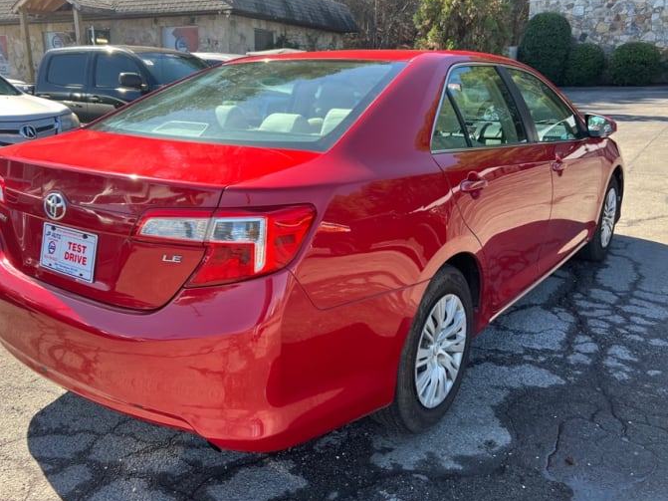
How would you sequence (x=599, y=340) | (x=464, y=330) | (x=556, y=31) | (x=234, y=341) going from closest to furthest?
(x=234, y=341), (x=464, y=330), (x=599, y=340), (x=556, y=31)

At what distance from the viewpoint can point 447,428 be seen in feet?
9.26

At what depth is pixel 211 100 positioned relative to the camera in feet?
9.87

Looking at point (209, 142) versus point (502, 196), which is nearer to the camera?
point (209, 142)

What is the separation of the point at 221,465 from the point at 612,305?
297cm

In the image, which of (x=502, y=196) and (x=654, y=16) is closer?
(x=502, y=196)

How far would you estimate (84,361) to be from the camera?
2135mm

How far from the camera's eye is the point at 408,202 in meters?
2.38

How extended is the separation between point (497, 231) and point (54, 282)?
6.60 ft

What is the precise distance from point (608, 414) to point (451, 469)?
0.92m

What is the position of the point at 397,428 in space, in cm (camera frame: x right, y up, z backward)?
(27, -75, -260)

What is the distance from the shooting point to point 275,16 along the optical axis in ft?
66.8

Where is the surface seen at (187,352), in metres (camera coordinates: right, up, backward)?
(-0.46, -0.32, -1.94)

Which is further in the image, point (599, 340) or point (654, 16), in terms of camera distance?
point (654, 16)

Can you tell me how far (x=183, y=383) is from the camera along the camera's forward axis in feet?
6.48

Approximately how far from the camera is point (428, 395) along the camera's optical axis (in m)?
2.69

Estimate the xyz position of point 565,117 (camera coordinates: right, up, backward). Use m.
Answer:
(1.59, 0.91, -4.24)

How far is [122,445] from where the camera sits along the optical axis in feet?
8.67

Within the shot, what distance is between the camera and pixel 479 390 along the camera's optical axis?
3146mm

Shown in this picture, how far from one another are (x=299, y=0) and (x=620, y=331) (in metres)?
21.5

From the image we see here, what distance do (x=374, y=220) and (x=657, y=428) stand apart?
1.71 meters

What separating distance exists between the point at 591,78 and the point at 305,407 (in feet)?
89.5

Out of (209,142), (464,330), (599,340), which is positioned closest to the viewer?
(209,142)
